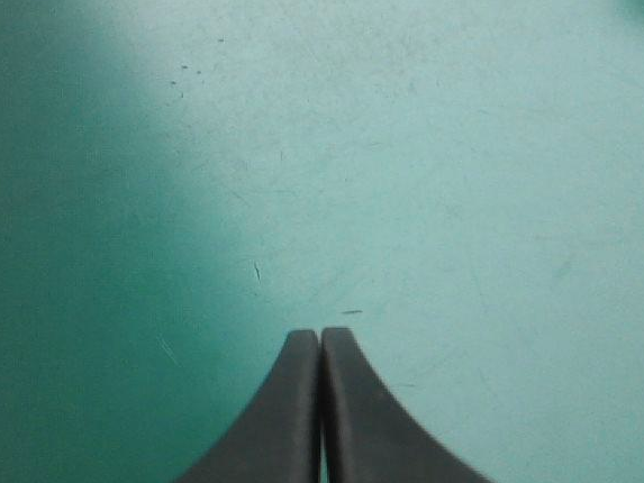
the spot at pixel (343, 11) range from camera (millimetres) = 343
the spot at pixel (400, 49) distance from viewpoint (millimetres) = 325
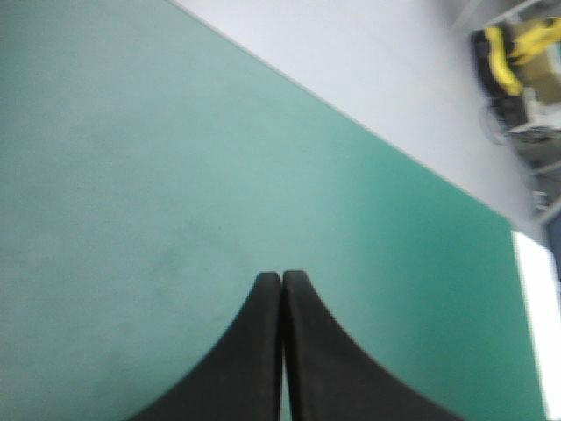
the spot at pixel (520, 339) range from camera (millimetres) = 787
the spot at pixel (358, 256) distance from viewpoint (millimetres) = 529
